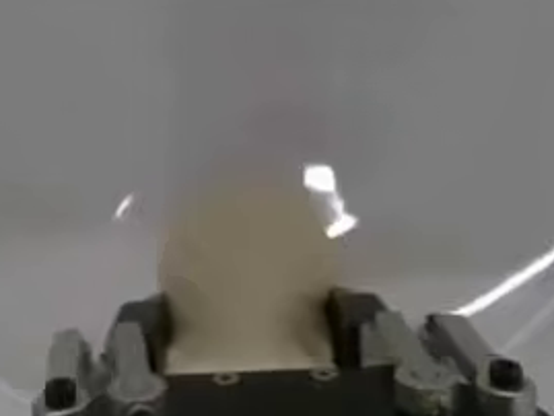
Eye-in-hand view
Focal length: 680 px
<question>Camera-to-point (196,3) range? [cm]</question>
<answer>24.2</answer>
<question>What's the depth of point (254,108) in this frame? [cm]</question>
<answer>25.2</answer>
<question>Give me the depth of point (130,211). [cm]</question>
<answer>25.3</answer>
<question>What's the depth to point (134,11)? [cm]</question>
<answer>24.0</answer>
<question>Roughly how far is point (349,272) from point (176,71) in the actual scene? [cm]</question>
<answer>10.3</answer>
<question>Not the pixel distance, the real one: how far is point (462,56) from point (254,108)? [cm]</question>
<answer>8.1</answer>
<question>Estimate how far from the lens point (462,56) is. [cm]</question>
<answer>25.9</answer>
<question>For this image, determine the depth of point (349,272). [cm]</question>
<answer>27.2</answer>
